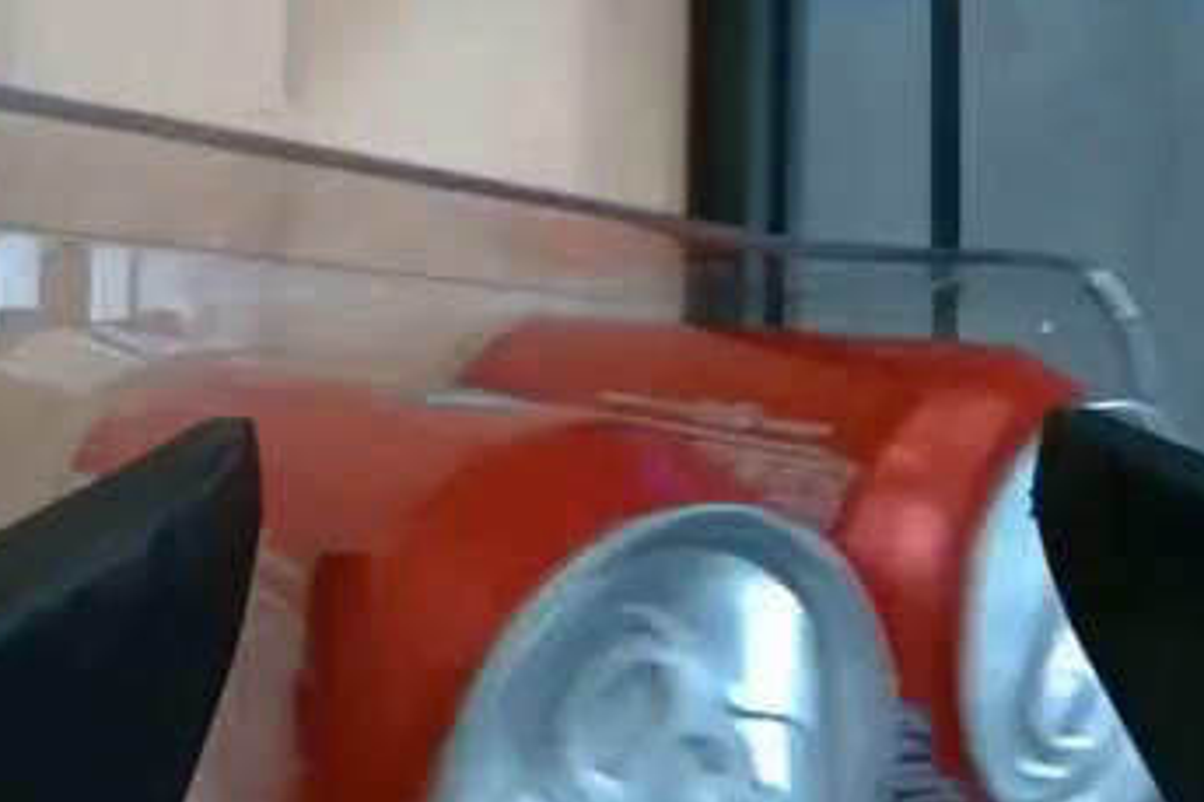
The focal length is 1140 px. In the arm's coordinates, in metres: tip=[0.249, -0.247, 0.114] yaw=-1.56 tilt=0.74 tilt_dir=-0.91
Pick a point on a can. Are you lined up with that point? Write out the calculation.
Can: at (876, 432)
Going straight down, the gripper lands at: (207, 417)
Offset right in the picture ~ 0.049 m
Offset up in the picture ~ 0.002 m
Picture right, in the arm's axes = (cos(yaw), sin(yaw)) = (cos(-1.56), sin(-1.56)) = (0.011, -1.000)
Picture up, in the arm's axes = (-sin(yaw), cos(yaw)) = (1.000, 0.011)
Move = offset right * picture right + offset up * picture up = 0.049 * (0.011, -1.000) + 0.002 * (1.000, 0.011) = (0.003, -0.049) m
Target = tip + move = (0.249, -0.247) + (0.003, -0.049) = (0.252, -0.296) m
Length of the move = sqrt(0.003**2 + (-0.049)**2) = 0.049 m
Lined up (within 0.02 m)? 0.049 >= 0.02, so no
